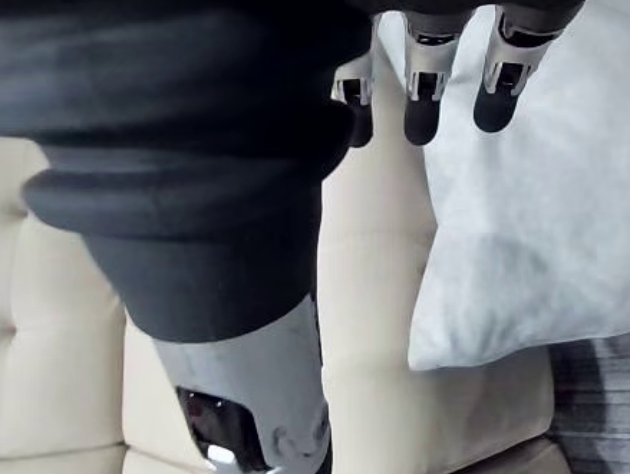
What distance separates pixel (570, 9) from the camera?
From the lens, pixel (570, 9) is about 90 mm away.
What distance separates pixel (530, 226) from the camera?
From the lens, pixel (530, 226) is about 354 mm away.
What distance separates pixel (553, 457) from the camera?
From the lens, pixel (553, 457) is about 495 mm away.
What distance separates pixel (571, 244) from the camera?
From the lens, pixel (571, 244) is about 350 mm away.
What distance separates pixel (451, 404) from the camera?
From the lens, pixel (451, 404) is about 392 mm away.
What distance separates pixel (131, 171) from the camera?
From the lens, pixel (131, 171) is about 53 mm away.
